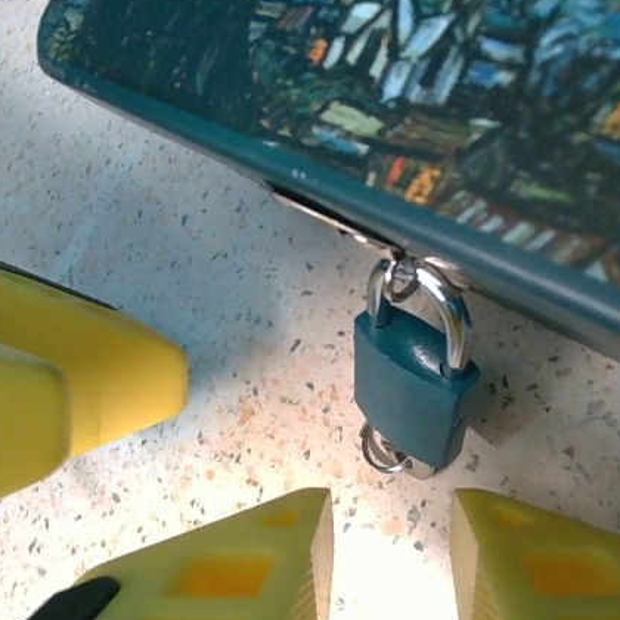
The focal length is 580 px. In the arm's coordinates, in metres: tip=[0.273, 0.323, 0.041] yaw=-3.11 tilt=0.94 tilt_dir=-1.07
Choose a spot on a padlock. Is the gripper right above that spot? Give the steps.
Padlock: at (415, 378)
Going straight down, the gripper lands at: (471, 514)
Gap right in the image ≈ 0.006 m, after correcting for the viewing angle (in raw pixels, the point is left of the landing spot)
Gap up in the image ≈ 0.021 m
Image right, in the arm's axes = (cos(yaw), sin(yaw)) = (cos(-3.11), sin(-3.11)) = (-1.000, -0.032)
Image up, in the arm's axes = (-sin(yaw), cos(yaw)) = (0.032, -1.000)
Move = gap right × image right + gap up × image up = 0.006 × (-1.000, -0.032) + 0.021 × (0.032, -1.000) = (-0.005, -0.021) m
Target = tip + move = (0.273, 0.323) + (-0.005, -0.021) = (0.268, 0.302) m
Distance to move = √((-0.005)² + (-0.021)²) = 0.022 m
Lined up (within 0.02 m)? 0.022 ≥ 0.02, so no
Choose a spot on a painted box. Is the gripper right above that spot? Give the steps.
Painted box: at (573, 90)
Going straight down, the gripper lands at: (471, 514)
Gap right in the image ≈ 0.043 m
Gap up in the image ≈ 0.039 m
Image right, in the arm's axes = (cos(yaw), sin(yaw)) = (cos(-3.11), sin(-3.11)) = (-1.000, -0.032)
Image up, in the arm's axes = (-sin(yaw), cos(yaw)) = (0.032, -1.000)
Move = gap right × image right + gap up × image up = 0.043 × (-1.000, -0.032) + 0.039 × (0.032, -1.000) = (-0.042, -0.040) m
Target = tip + move = (0.273, 0.323) + (-0.042, -0.040) = (0.231, 0.283) m
Distance to move = √((-0.042)² + (-0.040)²) = 0.058 m
Lined up (within 0.02 m)? 0.058 ≥ 0.02, so no
